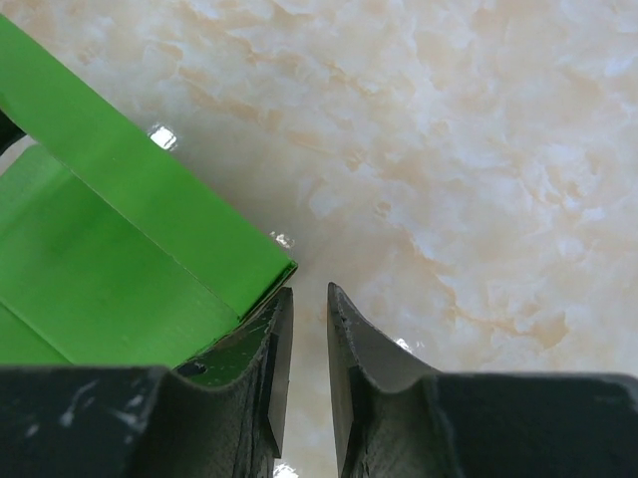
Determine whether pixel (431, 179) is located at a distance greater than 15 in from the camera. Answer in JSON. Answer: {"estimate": false}
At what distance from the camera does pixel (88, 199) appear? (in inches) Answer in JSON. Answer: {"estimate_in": 7.5}
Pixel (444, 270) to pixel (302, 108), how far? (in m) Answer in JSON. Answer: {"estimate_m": 0.111}
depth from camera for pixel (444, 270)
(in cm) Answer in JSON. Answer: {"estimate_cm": 20.0}
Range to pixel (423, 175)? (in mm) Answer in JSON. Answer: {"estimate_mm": 202}
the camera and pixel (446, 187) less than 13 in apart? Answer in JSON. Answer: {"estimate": true}
